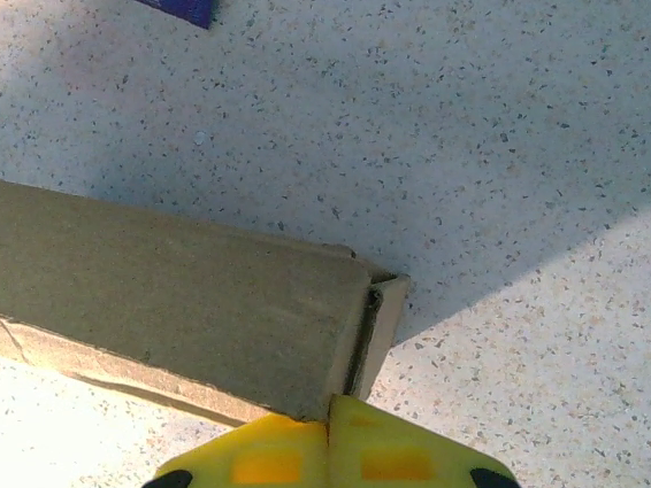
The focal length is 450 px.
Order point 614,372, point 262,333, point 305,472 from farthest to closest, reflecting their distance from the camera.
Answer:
1. point 614,372
2. point 262,333
3. point 305,472

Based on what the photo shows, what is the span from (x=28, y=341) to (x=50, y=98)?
0.24m

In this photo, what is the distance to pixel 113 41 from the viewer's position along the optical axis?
27.9 cm

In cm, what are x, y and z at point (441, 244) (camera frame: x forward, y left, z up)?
(23.1, -5.9, 0.0)

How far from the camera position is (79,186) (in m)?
0.28

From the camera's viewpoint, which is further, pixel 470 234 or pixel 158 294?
pixel 470 234

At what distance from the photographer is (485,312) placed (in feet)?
0.74

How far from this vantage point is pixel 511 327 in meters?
0.22

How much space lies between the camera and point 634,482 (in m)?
0.21

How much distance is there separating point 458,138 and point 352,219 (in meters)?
0.07

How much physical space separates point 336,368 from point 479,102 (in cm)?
18.3

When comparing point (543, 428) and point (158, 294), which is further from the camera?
point (543, 428)

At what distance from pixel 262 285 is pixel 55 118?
0.26 m

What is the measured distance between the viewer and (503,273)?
0.22 m

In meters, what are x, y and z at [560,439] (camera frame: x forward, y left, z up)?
(0.215, -0.114, -0.095)

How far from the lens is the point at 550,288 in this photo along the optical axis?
0.22 meters

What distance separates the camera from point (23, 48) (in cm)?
29.4

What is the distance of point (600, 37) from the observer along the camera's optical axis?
0.22 meters

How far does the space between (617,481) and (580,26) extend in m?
0.22

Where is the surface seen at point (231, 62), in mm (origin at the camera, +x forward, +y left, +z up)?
(260, 54, 105)

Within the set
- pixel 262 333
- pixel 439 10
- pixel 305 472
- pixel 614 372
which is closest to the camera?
pixel 305 472

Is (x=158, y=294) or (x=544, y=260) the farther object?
(x=544, y=260)

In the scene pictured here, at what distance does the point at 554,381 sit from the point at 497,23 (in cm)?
18.1
